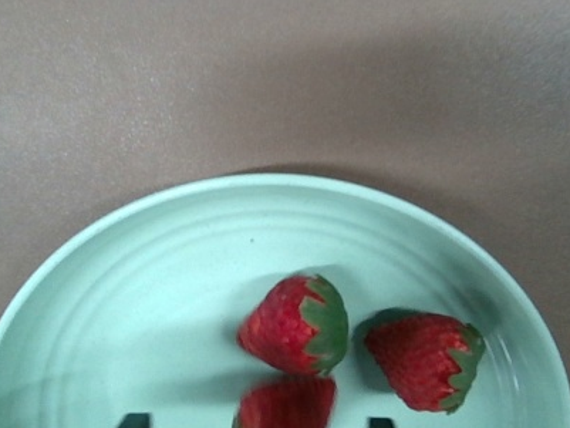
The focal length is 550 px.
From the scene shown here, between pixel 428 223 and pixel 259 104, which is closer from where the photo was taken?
pixel 428 223

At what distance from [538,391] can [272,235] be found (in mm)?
102

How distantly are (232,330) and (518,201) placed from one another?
0.352 feet

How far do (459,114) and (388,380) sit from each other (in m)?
0.090

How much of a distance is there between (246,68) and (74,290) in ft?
0.298

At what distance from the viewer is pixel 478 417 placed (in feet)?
0.631

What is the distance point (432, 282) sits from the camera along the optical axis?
18.2 cm

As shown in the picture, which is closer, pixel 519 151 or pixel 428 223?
pixel 428 223

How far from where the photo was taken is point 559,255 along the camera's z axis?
0.620 feet

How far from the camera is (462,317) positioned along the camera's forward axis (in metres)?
0.184

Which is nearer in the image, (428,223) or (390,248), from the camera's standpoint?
(428,223)

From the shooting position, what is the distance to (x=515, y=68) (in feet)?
0.585

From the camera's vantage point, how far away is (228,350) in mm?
192

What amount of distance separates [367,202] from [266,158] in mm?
41

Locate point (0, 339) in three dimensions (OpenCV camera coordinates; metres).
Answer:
(-0.088, 0.039, 0.168)

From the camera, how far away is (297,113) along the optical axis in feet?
0.595

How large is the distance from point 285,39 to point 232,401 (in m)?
0.126

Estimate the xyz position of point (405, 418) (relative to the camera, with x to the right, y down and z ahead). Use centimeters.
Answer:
(4.4, 7.5, 19.6)

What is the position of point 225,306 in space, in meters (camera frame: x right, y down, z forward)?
(-0.021, 0.032, 0.189)

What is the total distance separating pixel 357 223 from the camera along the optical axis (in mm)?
176

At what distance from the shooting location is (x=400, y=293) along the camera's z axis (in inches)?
7.33
